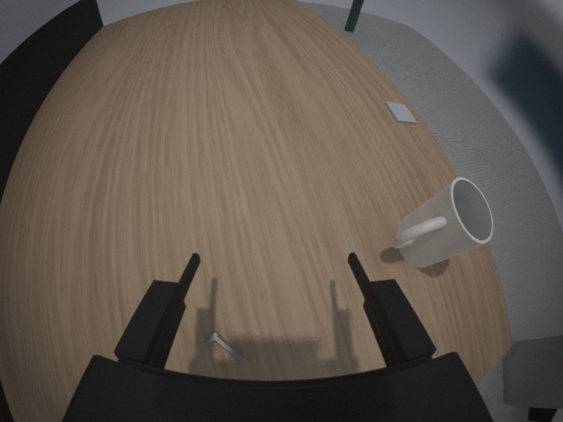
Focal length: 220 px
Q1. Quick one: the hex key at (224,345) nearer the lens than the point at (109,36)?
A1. Yes.

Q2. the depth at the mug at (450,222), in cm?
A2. 15.6

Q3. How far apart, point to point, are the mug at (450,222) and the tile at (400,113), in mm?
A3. 263

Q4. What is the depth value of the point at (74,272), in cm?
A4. 17.3

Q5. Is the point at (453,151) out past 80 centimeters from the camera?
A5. Yes.

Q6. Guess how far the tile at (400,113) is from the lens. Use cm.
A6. 33.4

